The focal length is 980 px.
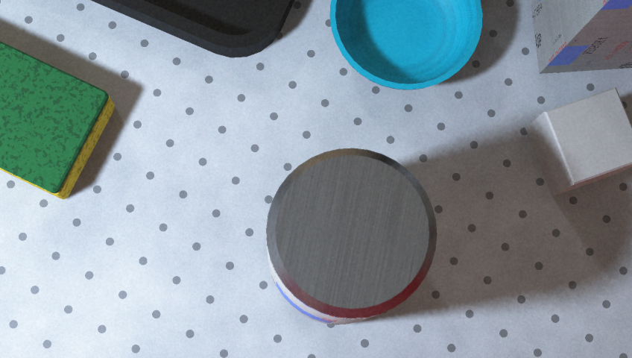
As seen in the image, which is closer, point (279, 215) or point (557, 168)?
point (279, 215)

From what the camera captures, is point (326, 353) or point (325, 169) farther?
point (326, 353)

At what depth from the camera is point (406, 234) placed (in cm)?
42.0

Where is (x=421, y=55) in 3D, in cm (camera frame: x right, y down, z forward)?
(5.9, -6.8, 54.5)

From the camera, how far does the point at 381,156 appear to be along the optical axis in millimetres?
428

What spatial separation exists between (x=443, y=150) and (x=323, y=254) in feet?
0.485

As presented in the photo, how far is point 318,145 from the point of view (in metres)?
0.538

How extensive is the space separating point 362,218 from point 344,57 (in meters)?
0.133

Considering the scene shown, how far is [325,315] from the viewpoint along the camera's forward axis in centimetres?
43.1

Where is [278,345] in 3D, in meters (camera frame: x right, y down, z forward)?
(-0.020, 0.088, 0.518)

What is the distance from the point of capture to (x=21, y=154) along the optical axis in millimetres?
503

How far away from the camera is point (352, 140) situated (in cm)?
53.9

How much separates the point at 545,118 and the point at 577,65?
1.97 inches

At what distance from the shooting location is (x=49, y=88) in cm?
50.9

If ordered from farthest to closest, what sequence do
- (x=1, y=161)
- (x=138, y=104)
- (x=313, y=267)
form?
1. (x=138, y=104)
2. (x=1, y=161)
3. (x=313, y=267)

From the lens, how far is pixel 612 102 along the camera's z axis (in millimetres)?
506

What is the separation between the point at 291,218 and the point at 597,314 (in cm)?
20.3

